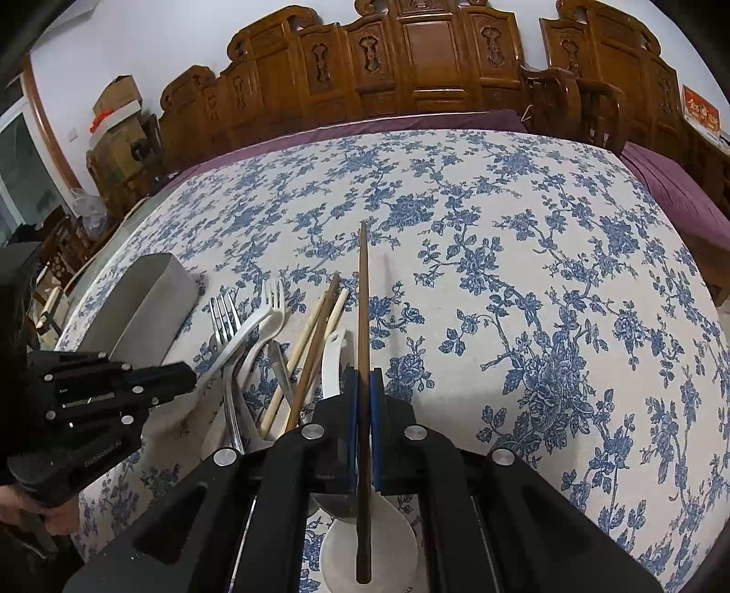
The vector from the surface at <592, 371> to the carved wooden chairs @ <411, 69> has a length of 1.150 m.
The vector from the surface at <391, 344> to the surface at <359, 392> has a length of 0.080 m.
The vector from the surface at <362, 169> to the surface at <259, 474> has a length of 0.384 m.
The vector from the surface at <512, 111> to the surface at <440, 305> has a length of 1.019 m.
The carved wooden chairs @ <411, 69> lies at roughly 0.774 m from the camera.
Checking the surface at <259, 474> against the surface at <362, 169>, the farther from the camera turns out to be the surface at <362, 169>.
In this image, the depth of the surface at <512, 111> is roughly 0.731 m.
